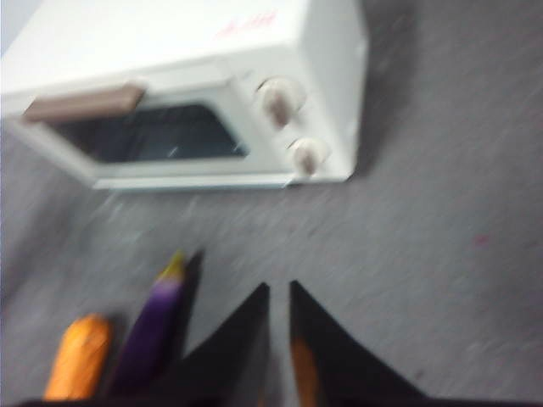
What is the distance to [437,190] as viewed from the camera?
14.91 inches

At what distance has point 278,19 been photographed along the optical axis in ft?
0.870

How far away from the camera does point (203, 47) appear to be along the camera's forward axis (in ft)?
0.927

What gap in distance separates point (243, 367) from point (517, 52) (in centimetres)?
48.4

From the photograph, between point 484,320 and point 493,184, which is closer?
point 484,320

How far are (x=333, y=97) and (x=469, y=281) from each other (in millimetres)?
194

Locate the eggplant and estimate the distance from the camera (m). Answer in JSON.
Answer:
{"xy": [153, 326], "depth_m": 0.380}

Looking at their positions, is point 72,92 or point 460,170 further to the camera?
point 460,170

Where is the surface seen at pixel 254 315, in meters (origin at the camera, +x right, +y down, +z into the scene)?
(-0.006, 0.029, 0.096)

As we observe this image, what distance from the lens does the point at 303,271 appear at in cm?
38.7

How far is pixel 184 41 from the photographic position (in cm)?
29.8

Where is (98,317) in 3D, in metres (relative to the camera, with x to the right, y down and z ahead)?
(-0.211, 0.136, 0.453)

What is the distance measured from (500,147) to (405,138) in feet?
0.300

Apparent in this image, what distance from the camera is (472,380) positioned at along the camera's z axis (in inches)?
11.48

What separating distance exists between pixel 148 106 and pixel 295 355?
30.0 cm

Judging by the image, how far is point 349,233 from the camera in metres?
0.390

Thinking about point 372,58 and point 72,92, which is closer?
point 72,92

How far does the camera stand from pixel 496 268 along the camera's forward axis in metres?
0.325
